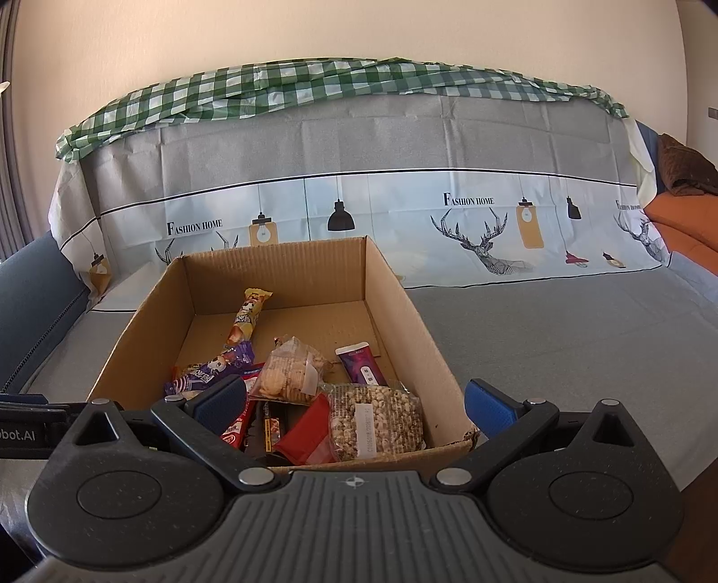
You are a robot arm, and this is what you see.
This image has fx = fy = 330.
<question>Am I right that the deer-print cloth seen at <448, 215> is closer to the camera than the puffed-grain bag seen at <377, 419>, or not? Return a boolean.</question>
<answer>False</answer>
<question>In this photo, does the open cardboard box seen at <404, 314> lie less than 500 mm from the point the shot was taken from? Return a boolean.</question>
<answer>True</answer>
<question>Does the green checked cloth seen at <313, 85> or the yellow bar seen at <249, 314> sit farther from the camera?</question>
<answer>The green checked cloth is further.</answer>
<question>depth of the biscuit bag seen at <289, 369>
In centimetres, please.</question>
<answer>31.3 cm or so.</answer>
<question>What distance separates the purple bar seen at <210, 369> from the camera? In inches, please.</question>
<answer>Looks like 13.4 in.</answer>
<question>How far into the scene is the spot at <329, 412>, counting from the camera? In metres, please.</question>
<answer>The camera is 0.299 m from the spot at <329, 412>.</answer>
